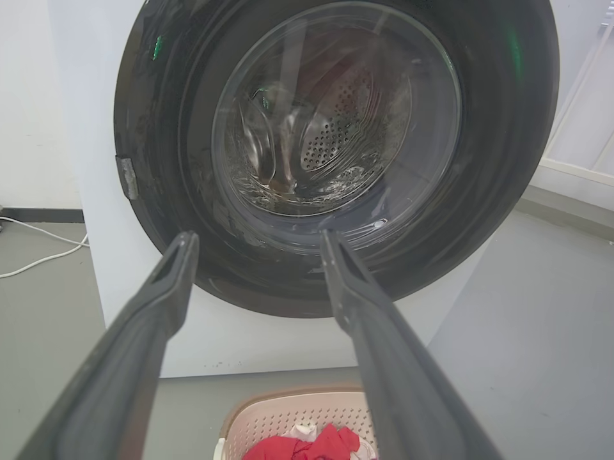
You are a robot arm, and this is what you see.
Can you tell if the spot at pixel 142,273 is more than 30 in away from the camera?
no
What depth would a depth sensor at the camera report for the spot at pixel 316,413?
roughly 20.8 in
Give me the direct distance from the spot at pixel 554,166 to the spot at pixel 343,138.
roughly 68.7 in
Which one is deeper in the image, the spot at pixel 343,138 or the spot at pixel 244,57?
the spot at pixel 343,138
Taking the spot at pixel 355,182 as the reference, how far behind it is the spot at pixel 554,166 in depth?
roughly 47.6 in
